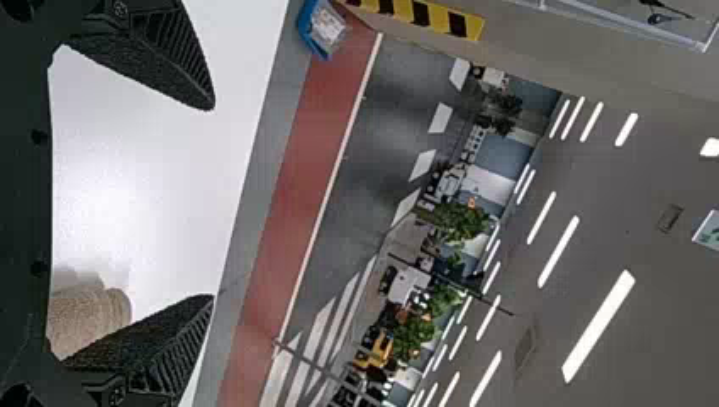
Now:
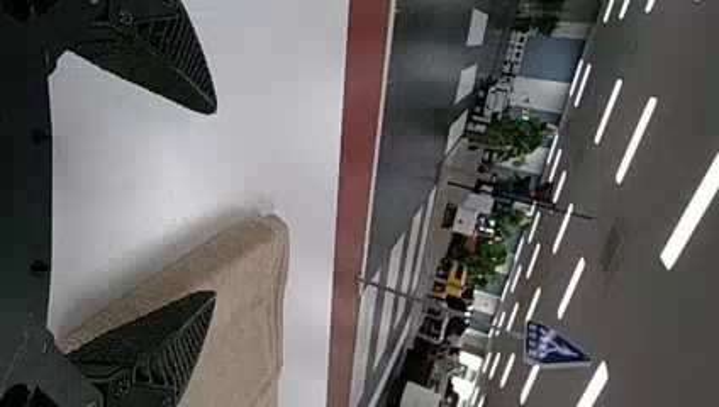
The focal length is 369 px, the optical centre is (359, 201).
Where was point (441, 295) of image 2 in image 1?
[363, 364]
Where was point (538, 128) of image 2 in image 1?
[481, 217]
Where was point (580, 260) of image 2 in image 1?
[498, 353]
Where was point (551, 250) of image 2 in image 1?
[475, 337]
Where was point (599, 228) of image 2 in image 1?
[518, 325]
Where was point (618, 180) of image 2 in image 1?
[539, 284]
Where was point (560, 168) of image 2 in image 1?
[496, 258]
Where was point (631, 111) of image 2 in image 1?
[558, 224]
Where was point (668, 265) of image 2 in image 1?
[567, 378]
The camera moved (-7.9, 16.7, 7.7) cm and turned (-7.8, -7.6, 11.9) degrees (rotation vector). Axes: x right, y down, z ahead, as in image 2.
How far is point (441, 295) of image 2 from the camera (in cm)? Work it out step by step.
In image 1: (363, 364)
Lens distortion: small
Corrected for the turn = (363, 364) rotated by (7.8, 7.6, -11.9) degrees = (438, 300)
Parallax in y = 300 - 295 = 5 px, too small to triangulate
Depth ≈ 896.5 cm
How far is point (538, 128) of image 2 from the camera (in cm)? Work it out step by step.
In image 1: (481, 217)
Lens distortion: small
Corrected for the turn = (481, 217) rotated by (7.8, 7.6, -11.9) degrees = (535, 134)
Parallax in y = 134 - 128 = 6 px, too small to triangulate
Depth ≈ 881.3 cm
